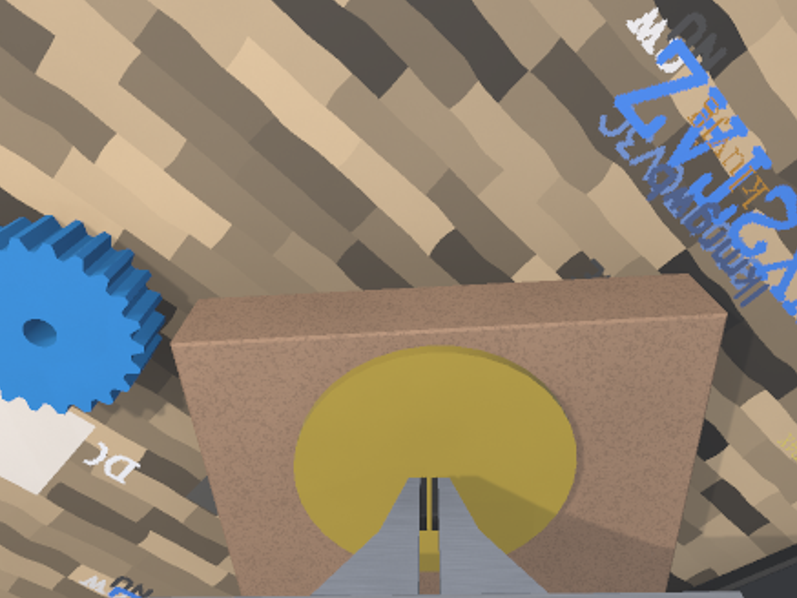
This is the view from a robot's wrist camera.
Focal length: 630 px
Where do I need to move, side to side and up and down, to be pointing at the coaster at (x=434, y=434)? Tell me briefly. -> Shift 0 centimeters to the right and 1 centimeter up.
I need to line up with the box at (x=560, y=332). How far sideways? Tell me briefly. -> I'd say 4 centimeters to the right.
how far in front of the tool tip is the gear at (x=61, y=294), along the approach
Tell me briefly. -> Approx. 2 centimeters.
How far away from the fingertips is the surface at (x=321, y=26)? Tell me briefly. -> It's 13 centimeters.
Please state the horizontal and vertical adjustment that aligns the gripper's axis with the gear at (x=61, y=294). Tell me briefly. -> 10 centimeters to the left and 5 centimeters up, then it's aligned.
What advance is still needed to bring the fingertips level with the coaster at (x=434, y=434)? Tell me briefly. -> Estimated 1 centimeter.
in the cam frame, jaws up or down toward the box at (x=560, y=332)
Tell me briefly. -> Camera frame says up.
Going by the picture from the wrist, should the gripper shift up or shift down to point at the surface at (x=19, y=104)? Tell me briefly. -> I'd say up.
